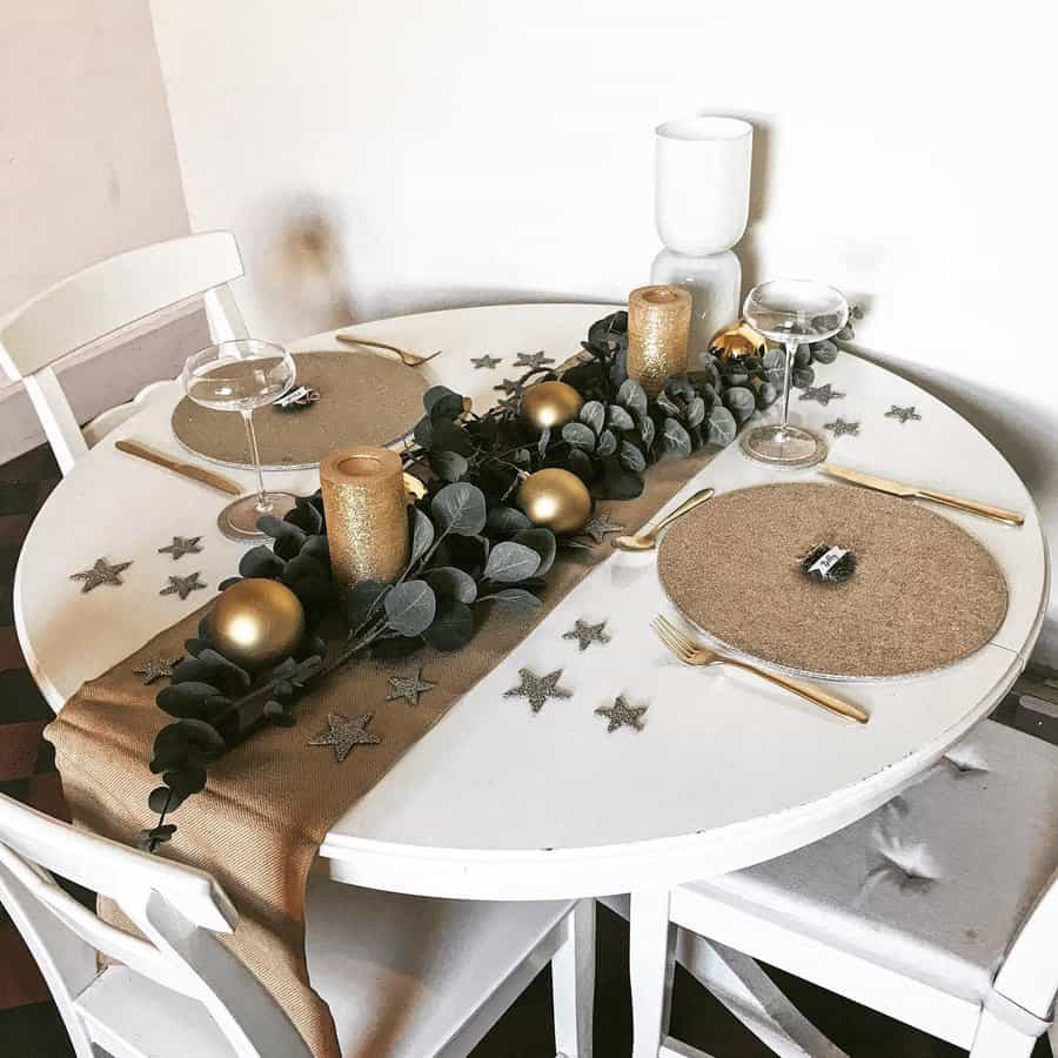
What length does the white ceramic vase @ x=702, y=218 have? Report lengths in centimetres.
About 28.5 centimetres.
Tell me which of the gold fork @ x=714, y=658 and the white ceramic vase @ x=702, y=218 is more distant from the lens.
The white ceramic vase.
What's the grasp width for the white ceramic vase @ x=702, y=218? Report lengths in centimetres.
About 10.6 centimetres.
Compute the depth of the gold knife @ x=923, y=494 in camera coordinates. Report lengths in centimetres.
About 170.7 centimetres.
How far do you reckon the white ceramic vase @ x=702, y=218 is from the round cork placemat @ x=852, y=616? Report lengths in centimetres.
About 61.4 centimetres.
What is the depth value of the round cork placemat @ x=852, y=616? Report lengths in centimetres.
About 154.0 centimetres.
